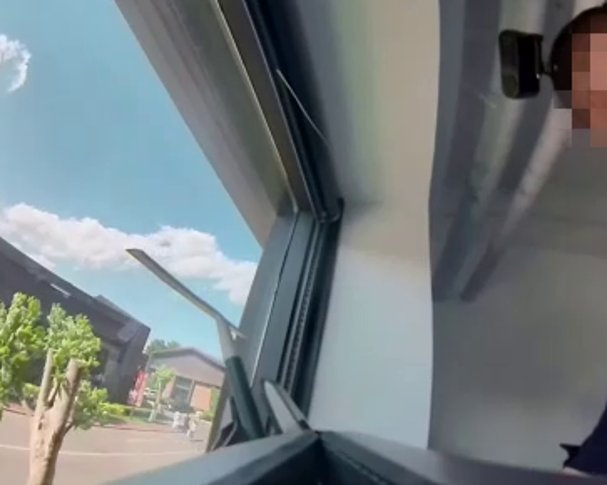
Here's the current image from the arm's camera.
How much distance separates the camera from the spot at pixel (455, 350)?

1.269 m

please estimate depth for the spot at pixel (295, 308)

0.522 m

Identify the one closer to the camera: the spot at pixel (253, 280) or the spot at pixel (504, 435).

the spot at pixel (253, 280)

